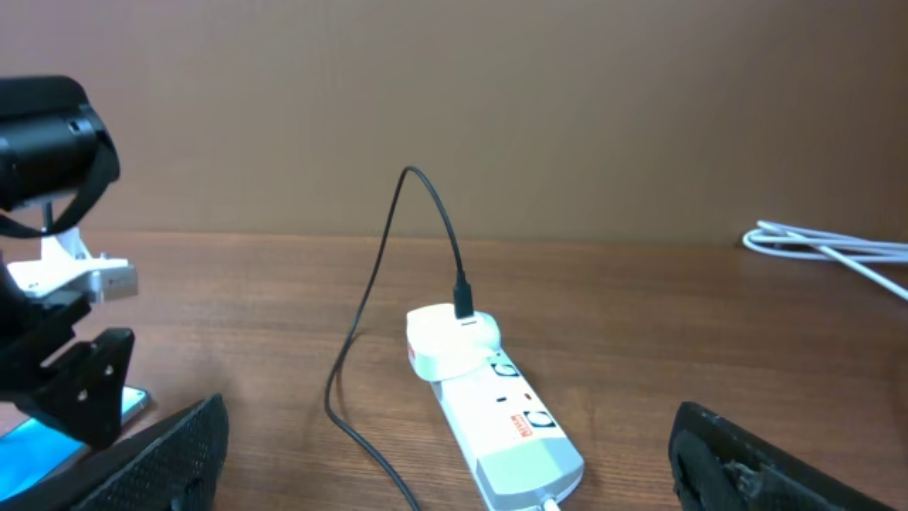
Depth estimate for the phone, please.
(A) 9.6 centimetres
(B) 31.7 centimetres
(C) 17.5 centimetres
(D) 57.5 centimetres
(B)
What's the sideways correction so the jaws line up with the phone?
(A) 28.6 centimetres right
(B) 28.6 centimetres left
(B)
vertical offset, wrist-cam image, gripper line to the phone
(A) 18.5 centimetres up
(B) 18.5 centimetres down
(B)
